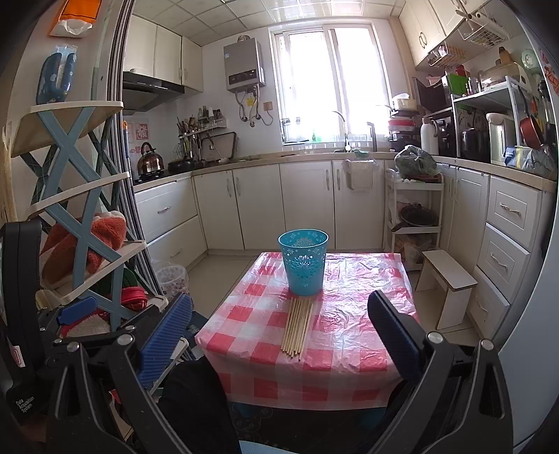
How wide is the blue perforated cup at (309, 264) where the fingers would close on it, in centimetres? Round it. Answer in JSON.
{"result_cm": 11}
